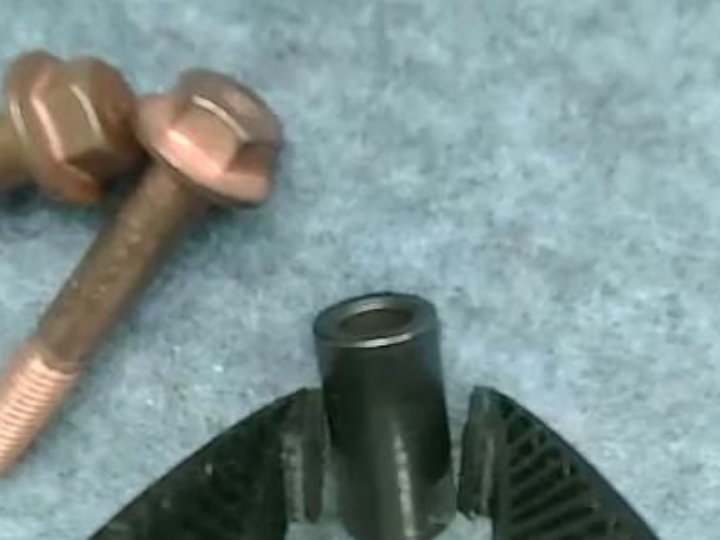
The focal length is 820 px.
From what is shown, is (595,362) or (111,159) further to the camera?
(595,362)

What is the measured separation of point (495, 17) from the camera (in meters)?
0.106

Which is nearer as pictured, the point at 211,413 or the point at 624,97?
the point at 624,97

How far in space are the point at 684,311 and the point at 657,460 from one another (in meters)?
0.026

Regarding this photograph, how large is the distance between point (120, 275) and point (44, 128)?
22 mm

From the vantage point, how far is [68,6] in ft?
0.356

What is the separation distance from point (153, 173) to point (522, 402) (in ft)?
0.212

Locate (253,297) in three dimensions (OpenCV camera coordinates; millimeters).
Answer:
(-16, 4, 123)

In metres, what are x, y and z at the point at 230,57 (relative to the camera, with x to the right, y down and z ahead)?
(-0.017, -0.028, 0.110)

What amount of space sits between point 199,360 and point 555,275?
0.056m

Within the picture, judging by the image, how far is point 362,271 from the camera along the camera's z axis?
0.395 feet

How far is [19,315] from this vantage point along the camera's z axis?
0.126 metres

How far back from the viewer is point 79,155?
0.331ft

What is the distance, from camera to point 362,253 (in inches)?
4.70

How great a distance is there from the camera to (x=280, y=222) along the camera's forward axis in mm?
118

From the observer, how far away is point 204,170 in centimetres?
10.0

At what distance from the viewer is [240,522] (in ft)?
0.312

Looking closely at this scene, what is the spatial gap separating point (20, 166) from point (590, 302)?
3.15 inches

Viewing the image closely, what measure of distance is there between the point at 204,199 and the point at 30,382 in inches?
1.57

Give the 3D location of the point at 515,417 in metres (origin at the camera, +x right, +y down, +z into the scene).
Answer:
(0.022, 0.020, 0.113)
